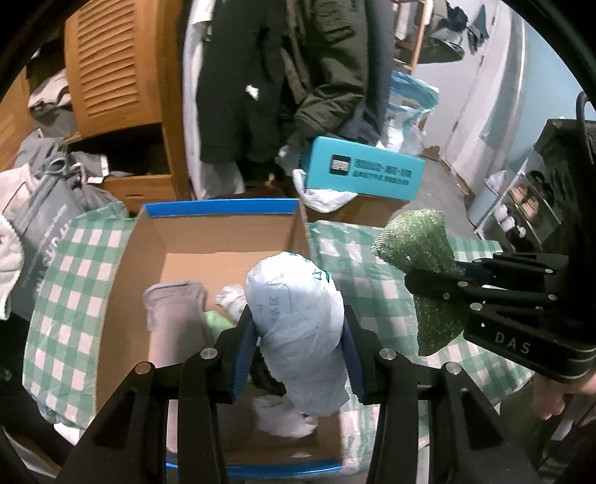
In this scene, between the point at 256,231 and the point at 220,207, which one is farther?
the point at 256,231

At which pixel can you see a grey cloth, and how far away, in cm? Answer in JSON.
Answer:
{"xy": [175, 313], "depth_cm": 21.7}

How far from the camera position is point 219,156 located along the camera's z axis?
0.520 m

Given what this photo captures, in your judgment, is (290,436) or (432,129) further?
(432,129)

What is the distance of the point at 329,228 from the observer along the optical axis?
0.402 meters

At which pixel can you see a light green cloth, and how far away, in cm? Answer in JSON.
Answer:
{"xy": [216, 322], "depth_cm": 26.8}

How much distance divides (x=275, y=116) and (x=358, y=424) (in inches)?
25.12

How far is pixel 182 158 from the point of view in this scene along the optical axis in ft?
2.259

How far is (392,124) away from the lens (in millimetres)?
527

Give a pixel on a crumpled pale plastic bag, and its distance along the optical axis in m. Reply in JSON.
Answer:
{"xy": [298, 328], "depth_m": 0.094}

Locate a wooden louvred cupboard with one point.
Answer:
(116, 67)

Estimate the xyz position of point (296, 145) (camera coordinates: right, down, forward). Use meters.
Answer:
(-0.001, -0.258, 0.518)

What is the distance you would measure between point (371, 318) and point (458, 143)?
1.884m

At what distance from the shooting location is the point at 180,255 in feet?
1.147

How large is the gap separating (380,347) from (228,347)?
5.9 centimetres

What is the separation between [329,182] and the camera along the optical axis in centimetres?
55.8

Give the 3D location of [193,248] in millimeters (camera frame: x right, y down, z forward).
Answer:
(-169, -4, 347)

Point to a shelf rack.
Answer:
(522, 201)

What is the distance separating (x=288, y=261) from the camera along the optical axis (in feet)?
0.348

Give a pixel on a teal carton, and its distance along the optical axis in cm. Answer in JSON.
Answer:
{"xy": [361, 173], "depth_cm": 55.4}

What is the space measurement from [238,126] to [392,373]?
1.928 feet

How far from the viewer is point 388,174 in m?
0.564
